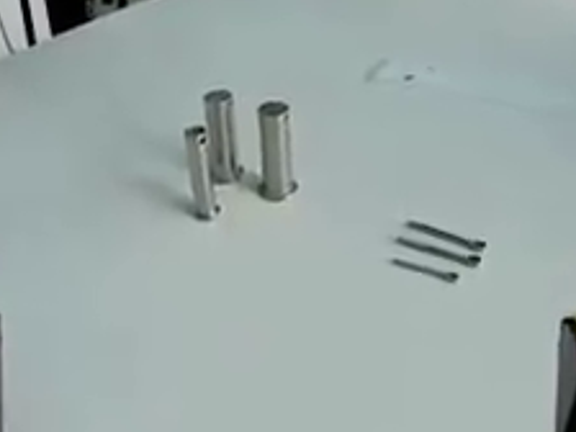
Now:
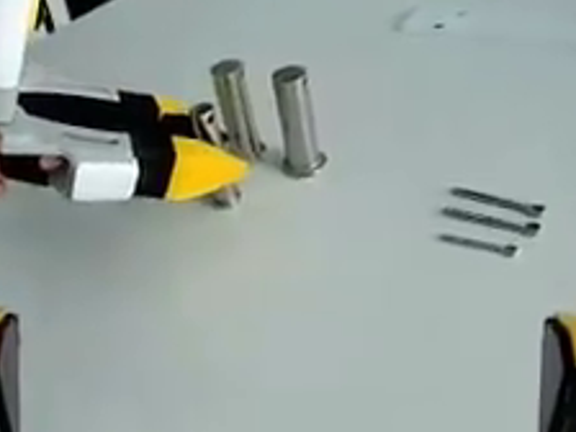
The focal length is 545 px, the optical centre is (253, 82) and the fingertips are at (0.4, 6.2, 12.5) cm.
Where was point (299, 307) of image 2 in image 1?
[269, 309]
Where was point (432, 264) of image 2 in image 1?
[386, 288]
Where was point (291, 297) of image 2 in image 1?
[262, 300]
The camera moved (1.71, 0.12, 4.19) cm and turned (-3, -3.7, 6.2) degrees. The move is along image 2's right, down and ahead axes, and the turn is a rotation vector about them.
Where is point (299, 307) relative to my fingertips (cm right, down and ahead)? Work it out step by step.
Match in image 1: (269, 309)
Lens distortion: too large to triangulate
Depth ≈ 23.3 cm
Right of the camera ≈ 2.1 cm
Down from the camera ≈ 10.2 cm
Offset = (right, down, depth) - fingertips = (2.1, 10.2, 23.3) - (0.4, 6.2, 12.5) = (1.7, 4.0, 10.8) cm
Between the fingers? no
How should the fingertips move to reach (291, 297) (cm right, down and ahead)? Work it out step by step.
Match in image 1: (262, 300)
Lens distortion: too large to triangulate
Depth ≈ 24.0 cm
Right of the camera ≈ 1.8 cm
Down from the camera ≈ 10.0 cm
Offset = (right, down, depth) - fingertips = (1.8, 10.0, 24.0) - (0.4, 6.2, 12.5) = (1.4, 3.8, 11.5) cm
Between the fingers? no
